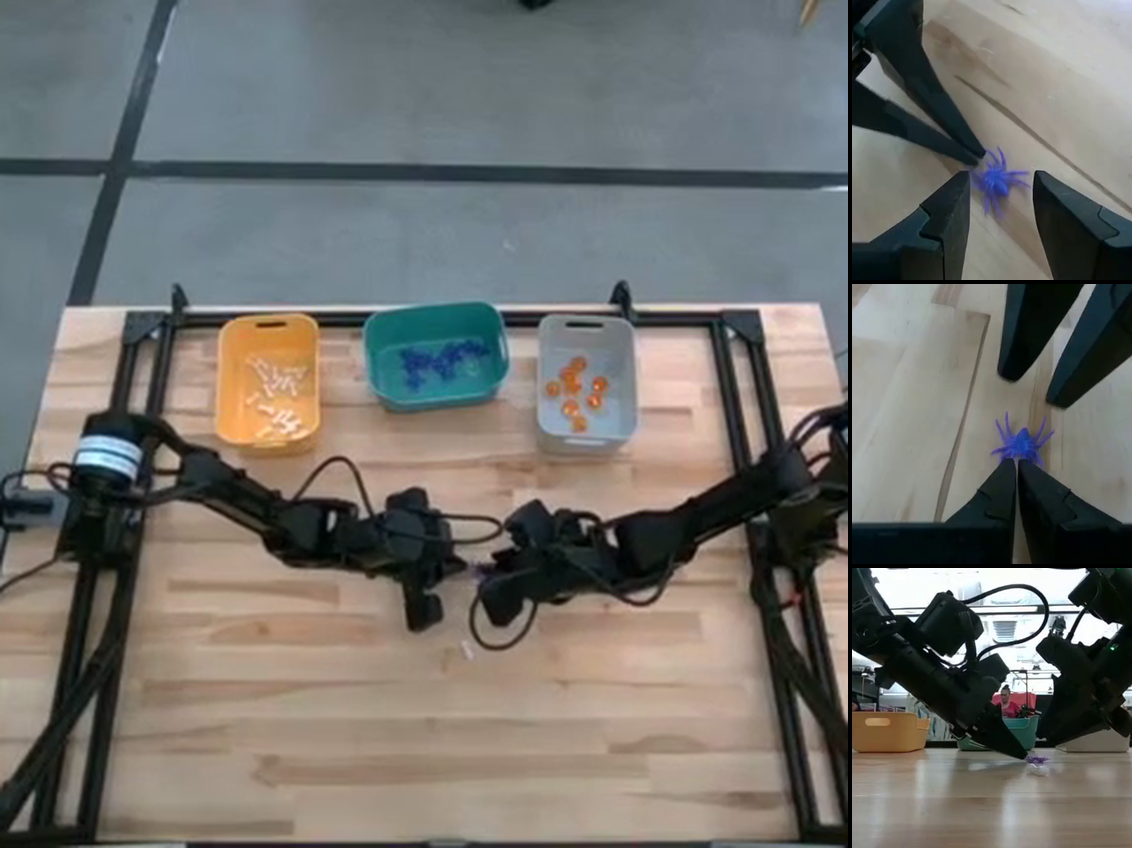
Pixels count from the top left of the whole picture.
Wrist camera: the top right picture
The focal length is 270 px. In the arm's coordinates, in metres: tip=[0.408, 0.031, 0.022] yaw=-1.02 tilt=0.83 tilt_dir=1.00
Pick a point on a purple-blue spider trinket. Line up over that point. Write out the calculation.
Purple-blue spider trinket: at (996, 181)
Spot straight below the gripper: (1028, 197)
Gap right in the picture ~ -0.017 m
Gap up in the picture ~ 0.009 m
Picture right, in the arm's axes = (cos(yaw), sin(yaw)) = (cos(-1.02), sin(-1.02)) = (0.523, -0.852)
Picture up, in the arm's axes = (-sin(yaw), cos(yaw)) = (0.852, 0.523)
Move = gap right * picture right + gap up * picture up = -0.017 * (0.523, -0.852) + 0.009 * (0.852, 0.523) = (-0.001, 0.019) m
Target = tip + move = (0.408, 0.031) + (-0.001, 0.019) = (0.407, 0.050) m
Length of the move = sqrt((-0.001)**2 + 0.019**2) = 0.019 m
Lined up before moving (within 0.02 m)? 0.019 < 0.02, so yes
